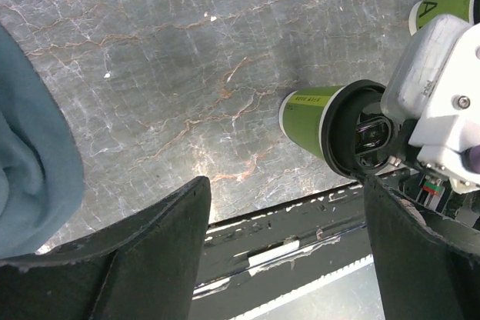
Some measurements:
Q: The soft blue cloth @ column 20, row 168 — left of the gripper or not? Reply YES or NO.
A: YES
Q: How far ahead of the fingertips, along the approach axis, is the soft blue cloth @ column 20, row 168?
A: Roughly 54 mm
